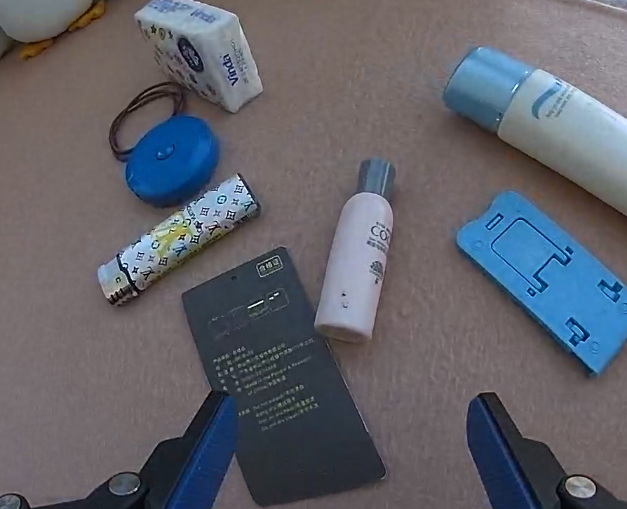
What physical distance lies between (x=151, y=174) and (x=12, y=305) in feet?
0.376

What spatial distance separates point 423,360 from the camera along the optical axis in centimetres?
14.7

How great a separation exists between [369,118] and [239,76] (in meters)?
0.069

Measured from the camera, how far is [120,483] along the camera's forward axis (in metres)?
0.072

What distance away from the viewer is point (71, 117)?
0.856 ft

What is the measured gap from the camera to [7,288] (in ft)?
0.687

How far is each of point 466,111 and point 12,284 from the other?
0.844 ft

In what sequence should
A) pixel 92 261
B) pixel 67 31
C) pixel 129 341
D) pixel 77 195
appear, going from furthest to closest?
pixel 67 31 → pixel 77 195 → pixel 92 261 → pixel 129 341

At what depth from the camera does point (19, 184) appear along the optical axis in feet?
0.809

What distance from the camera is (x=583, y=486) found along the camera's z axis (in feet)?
0.212

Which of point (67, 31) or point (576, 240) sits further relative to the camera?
point (67, 31)

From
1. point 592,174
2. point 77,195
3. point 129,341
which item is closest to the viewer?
point 592,174

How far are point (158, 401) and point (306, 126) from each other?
14.2 centimetres

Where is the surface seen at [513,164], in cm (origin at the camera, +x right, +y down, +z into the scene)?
(8.6, -4.1, 17.3)

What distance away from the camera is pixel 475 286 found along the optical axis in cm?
15.4

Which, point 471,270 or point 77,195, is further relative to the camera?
point 77,195

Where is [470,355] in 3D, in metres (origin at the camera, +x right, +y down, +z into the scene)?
(0.055, 0.036, 0.144)

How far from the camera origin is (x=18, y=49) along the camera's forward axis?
36.3cm

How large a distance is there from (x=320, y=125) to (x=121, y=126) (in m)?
0.128

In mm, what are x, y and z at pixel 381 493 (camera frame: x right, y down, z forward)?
(22, 81, 130)

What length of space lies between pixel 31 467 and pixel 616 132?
30.5cm

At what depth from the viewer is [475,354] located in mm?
143

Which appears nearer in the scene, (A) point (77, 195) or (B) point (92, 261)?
(B) point (92, 261)
